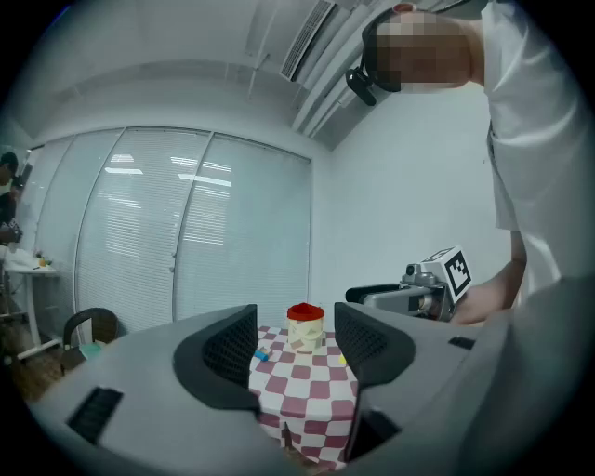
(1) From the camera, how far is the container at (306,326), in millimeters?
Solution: 593 mm or so.
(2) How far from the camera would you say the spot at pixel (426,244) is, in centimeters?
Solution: The camera is 63.5 cm from the spot at pixel (426,244).
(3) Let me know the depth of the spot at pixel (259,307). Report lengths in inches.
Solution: Somewhere near 41.0 in.
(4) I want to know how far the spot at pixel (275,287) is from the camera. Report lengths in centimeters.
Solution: Roughly 112.4 cm from the viewpoint.
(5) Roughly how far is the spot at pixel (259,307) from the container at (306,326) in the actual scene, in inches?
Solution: Straight line: 23.0 in.
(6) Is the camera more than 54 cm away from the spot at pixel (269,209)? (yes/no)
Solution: Yes.
